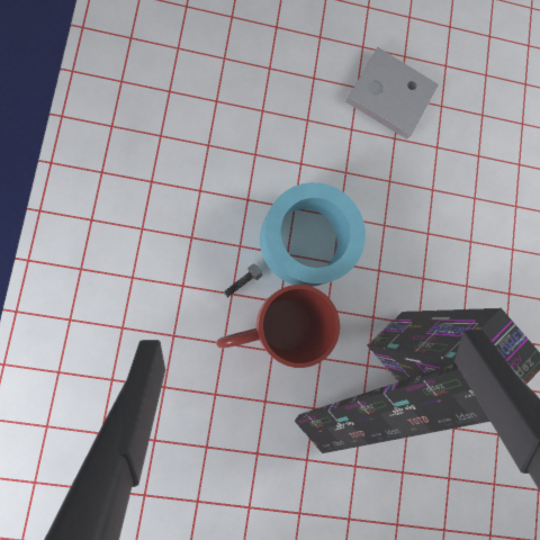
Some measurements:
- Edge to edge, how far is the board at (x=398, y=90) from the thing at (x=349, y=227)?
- 124mm
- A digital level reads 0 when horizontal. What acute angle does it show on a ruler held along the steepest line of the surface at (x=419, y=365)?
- 90 deg
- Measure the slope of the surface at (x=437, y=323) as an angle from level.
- 90 deg
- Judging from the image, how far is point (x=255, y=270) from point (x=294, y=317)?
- 71mm
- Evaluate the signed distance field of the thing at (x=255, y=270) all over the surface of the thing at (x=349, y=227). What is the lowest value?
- 12mm
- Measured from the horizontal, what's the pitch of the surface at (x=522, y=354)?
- 0 deg
